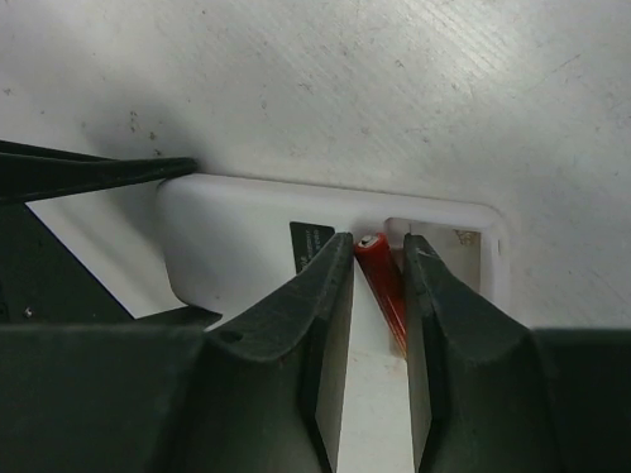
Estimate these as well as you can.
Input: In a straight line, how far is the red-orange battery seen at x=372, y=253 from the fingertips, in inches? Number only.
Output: 0.4
